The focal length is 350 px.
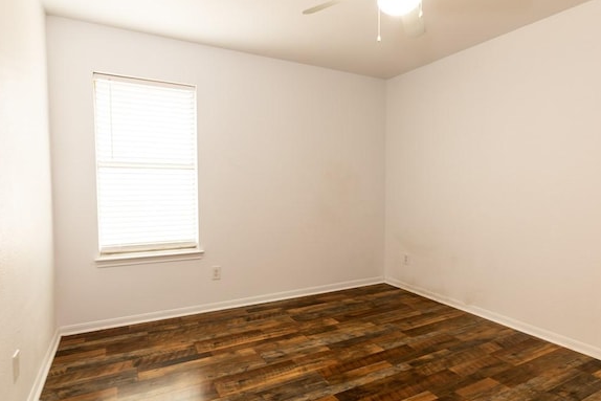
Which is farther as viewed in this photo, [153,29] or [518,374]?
[153,29]

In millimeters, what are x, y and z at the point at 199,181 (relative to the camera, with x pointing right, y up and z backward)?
(-978, 181, -3378)

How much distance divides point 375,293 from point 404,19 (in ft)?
9.59

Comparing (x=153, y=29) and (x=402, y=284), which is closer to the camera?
(x=153, y=29)

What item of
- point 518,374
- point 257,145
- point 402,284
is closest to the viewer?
point 518,374

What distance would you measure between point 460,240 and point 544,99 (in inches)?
58.0

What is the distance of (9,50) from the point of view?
69.2 inches

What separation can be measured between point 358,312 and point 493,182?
1.79 m

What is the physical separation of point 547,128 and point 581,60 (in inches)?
20.6

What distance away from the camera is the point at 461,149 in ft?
11.8

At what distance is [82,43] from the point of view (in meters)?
2.88

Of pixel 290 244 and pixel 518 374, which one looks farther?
pixel 290 244

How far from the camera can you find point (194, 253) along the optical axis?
3375 millimetres

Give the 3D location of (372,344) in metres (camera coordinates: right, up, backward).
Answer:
(0.56, -1.14, -2.74)

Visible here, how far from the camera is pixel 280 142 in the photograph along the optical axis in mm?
3786

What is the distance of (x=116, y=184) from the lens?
3100mm

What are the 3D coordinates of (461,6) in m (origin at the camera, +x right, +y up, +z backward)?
(1.22, 1.47, -2.68)

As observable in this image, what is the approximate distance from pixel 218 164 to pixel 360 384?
2314 mm

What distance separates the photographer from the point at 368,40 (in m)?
3.27

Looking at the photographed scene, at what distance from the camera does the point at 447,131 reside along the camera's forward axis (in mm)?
3740

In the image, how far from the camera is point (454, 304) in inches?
143

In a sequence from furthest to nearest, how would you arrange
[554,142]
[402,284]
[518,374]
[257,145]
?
[402,284]
[257,145]
[554,142]
[518,374]

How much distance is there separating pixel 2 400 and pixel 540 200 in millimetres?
3686
